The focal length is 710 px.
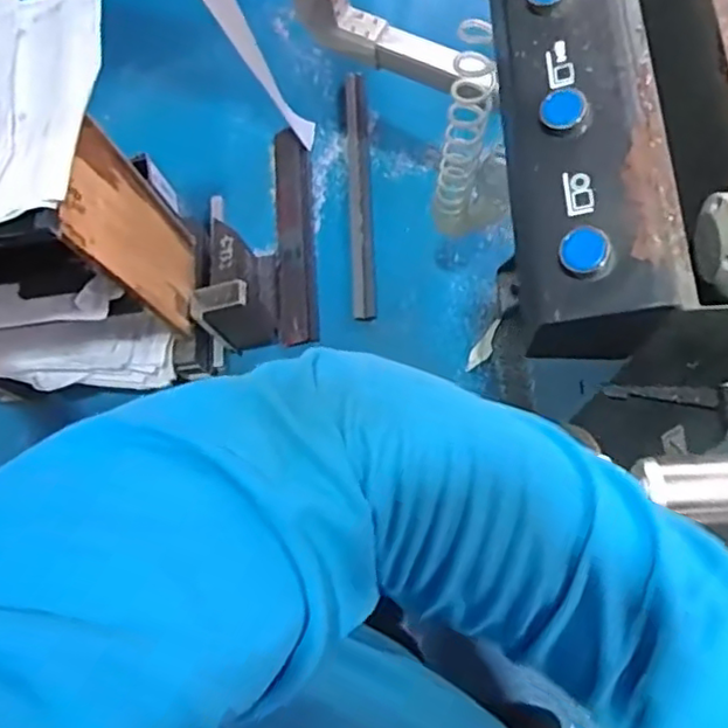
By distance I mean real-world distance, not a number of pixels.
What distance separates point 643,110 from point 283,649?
0.375 m

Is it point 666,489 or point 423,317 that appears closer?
point 666,489

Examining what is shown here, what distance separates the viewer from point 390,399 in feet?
0.924

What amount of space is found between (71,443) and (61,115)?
2.164 ft

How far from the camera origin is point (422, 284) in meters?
1.562

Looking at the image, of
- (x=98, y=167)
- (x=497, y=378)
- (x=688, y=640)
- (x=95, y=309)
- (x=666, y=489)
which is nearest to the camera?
(x=688, y=640)

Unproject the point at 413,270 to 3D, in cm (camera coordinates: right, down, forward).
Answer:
(11.5, -21.5, 157.3)

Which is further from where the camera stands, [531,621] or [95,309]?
[95,309]

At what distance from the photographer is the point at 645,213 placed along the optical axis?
0.410 m

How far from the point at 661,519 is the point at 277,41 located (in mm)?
1848

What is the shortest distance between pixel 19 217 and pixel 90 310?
1.306 feet

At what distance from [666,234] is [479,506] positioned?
24.2 centimetres

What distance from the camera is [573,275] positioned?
0.415 m

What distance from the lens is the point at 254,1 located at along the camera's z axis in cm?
182.4

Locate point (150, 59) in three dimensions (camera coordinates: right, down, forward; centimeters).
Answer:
(-53.8, -77.7, 175.9)

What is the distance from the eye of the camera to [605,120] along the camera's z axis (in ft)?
1.424

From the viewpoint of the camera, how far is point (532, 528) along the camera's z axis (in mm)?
259

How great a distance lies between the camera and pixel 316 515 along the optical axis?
0.807 feet

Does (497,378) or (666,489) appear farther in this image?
(497,378)

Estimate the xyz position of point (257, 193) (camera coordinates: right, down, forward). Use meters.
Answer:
(-0.262, -0.434, 1.764)

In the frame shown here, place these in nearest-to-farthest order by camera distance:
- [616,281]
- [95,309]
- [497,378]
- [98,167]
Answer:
[616,281], [98,167], [95,309], [497,378]

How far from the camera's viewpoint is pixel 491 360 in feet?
4.896

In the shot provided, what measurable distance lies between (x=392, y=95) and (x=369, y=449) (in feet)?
5.141
